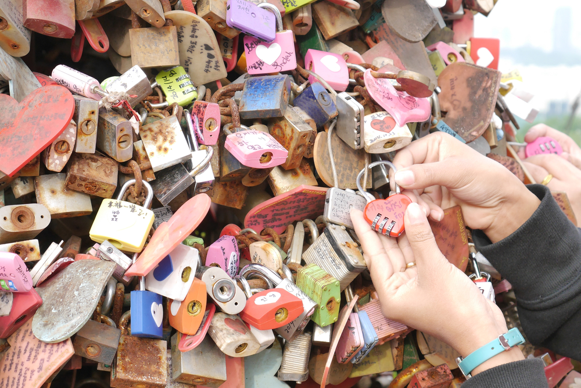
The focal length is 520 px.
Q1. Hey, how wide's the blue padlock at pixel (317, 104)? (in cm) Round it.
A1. 4 centimeters

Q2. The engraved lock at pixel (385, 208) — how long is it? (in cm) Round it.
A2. 7 centimeters

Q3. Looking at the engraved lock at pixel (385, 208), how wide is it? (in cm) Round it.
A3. 4 centimeters

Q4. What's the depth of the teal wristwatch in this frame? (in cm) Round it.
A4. 43 centimeters

